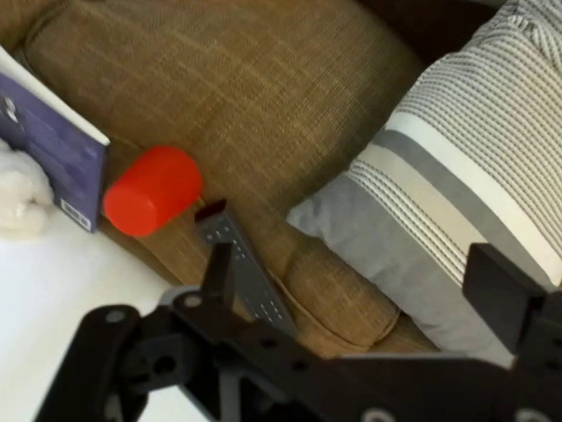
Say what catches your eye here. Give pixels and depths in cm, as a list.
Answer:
- red cylinder (152, 190): 41.8 cm

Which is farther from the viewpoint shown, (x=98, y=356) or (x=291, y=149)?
(x=291, y=149)

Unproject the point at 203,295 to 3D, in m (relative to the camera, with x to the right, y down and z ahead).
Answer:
(-0.021, 0.023, 0.117)

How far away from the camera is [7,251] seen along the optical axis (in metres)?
0.492

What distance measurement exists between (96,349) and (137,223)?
0.347 meters

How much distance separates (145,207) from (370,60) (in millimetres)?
345

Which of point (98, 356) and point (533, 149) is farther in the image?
point (533, 149)

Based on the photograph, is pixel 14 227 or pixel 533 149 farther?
pixel 14 227

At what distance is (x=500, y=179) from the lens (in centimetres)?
43.0

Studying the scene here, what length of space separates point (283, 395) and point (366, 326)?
44.3 centimetres

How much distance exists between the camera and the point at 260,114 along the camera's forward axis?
0.468m

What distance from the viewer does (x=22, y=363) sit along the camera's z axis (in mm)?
454

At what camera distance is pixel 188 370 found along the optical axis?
115 mm

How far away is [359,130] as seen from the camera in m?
0.510

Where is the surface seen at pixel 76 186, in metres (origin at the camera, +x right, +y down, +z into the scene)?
(-0.237, -0.028, 0.490)

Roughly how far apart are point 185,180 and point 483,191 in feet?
0.977

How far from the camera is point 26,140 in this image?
0.478 meters

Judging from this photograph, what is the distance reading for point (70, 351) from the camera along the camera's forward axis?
9.3 centimetres
